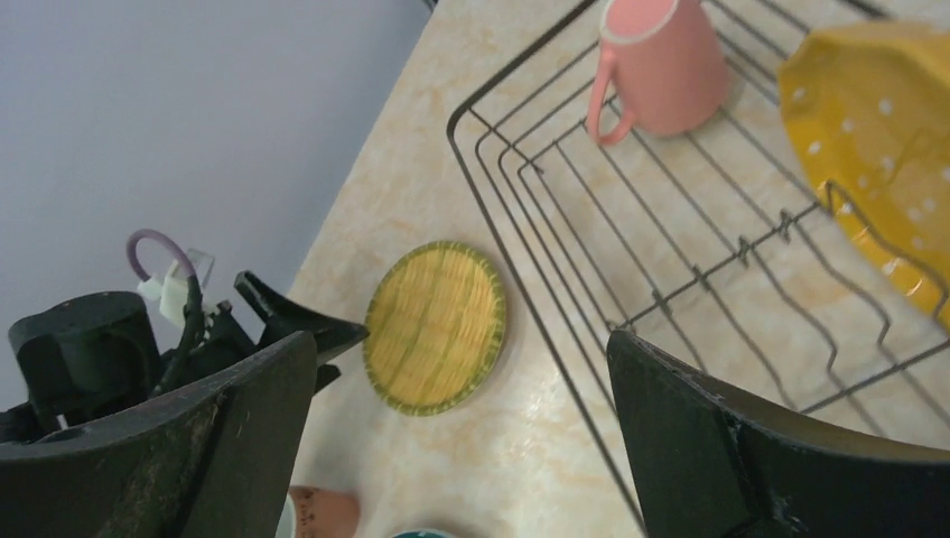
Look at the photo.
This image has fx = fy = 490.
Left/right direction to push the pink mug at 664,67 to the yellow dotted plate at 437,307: left.
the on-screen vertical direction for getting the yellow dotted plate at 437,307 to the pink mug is up
